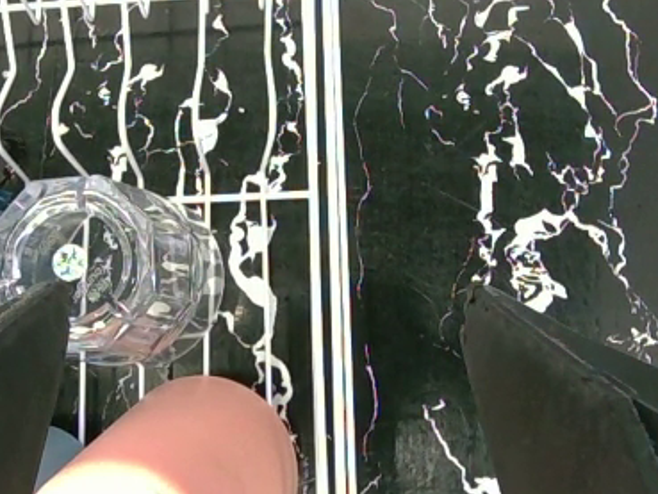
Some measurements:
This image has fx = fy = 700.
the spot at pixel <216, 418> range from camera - 26.1 centimeters
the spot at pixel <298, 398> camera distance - 34.2 centimeters
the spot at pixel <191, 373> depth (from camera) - 34.5 centimeters
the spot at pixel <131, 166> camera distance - 36.2 centimeters
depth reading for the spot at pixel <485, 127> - 35.7 centimeters
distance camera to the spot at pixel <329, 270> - 35.0 centimeters
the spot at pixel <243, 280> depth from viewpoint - 35.1 centimeters
